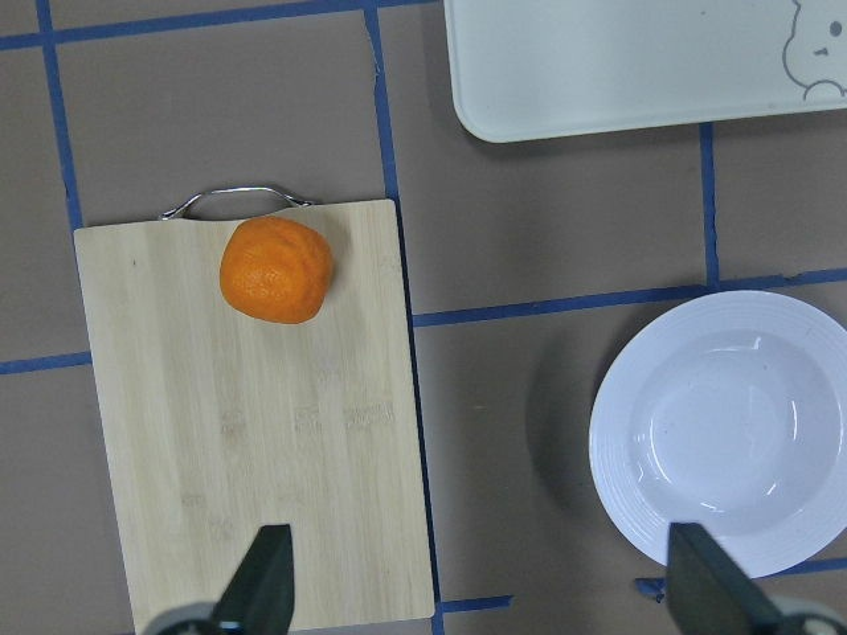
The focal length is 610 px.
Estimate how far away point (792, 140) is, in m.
0.465
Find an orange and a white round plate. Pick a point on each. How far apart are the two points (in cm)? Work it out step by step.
Orange: pixel (274, 270), depth ≈ 39.2 cm
White round plate: pixel (725, 426), depth ≈ 48.2 cm
Gap in the image plane ≈ 35.3 cm
Depth gap = 48.2 - 39.2 = 9.0 cm
Distance = sqrt(gap in the image plane^2 + depth gap^2) = sqrt(35.3^2 + 9.0^2) = 36.4 cm
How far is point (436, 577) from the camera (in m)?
0.498
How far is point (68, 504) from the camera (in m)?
0.489
